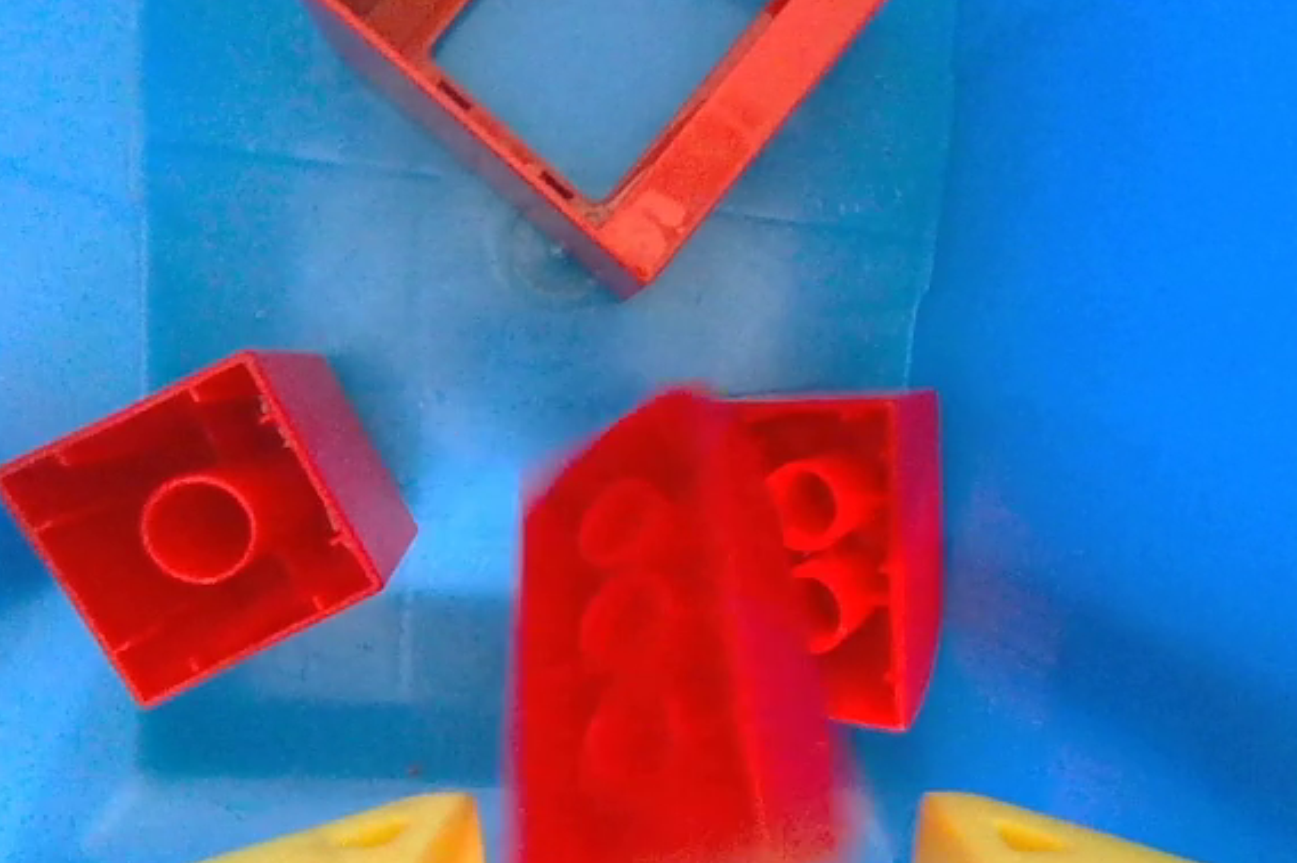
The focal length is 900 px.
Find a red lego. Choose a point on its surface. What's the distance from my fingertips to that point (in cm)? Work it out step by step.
Where the fingertips would meet: at (697, 842), depth ≈ 9.3 cm
Red lego: at (224, 514), depth ≈ 11.2 cm
Ahead = object depth - fingertip depth = 11.2 - 9.3 = 1.9 cm
Right of the fingertips ≈ -5.9 cm
Down from the fingertips ≈ -3.4 cm
Distance = √(ahead² + right² + down²) = √(1.9² + (-5.9)² + (-3.4)²) = 7.1 cm
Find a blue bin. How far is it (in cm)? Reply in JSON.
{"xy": [1088, 197], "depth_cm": 12.2}
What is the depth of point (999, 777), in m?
0.136
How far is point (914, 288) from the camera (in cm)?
15.8
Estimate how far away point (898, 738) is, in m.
0.163
